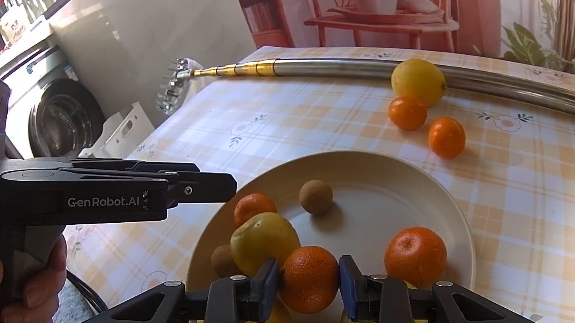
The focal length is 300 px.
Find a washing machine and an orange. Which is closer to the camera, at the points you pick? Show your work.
Washing machine: pixel (61, 118), depth ≈ 108.0 cm
Orange: pixel (309, 279), depth ≈ 12.5 cm
Compare the depths: 12.5 < 108.0
Answer: orange
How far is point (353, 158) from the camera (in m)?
0.248
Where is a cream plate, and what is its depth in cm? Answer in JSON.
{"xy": [423, 190], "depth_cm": 21.1}
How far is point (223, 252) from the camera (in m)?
0.210
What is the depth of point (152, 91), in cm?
127.8
